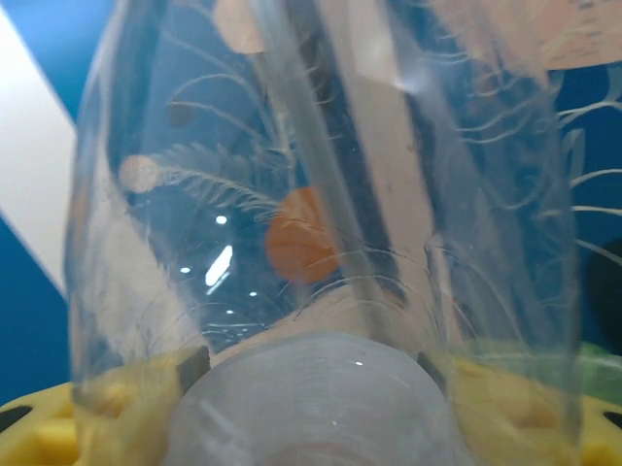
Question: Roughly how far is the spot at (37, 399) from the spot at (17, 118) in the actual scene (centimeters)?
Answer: 49.1 cm

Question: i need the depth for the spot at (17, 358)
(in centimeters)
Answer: 51.2 cm

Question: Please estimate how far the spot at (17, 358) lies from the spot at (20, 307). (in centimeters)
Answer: 7.7 cm

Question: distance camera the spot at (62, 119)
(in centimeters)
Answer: 44.4 cm

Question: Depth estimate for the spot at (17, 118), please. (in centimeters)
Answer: 43.3 cm

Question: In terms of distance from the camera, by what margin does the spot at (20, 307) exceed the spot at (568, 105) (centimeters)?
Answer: 29.8 cm

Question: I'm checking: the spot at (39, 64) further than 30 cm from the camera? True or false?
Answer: true

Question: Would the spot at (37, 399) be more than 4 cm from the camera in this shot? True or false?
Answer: true

